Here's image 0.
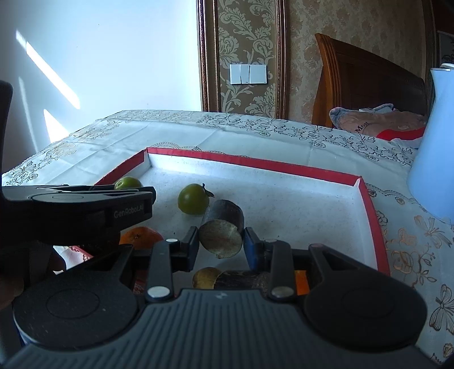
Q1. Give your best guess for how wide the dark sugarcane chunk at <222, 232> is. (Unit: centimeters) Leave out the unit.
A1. 2.8

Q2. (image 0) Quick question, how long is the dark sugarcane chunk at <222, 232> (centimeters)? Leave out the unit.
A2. 4.1

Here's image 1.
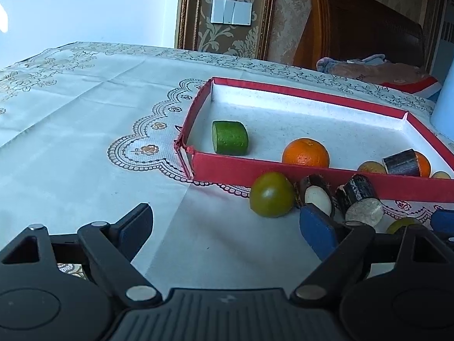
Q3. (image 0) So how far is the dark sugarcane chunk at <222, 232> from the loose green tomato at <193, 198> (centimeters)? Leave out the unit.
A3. 9.7

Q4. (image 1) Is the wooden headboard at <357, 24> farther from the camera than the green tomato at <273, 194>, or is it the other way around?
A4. wooden headboard

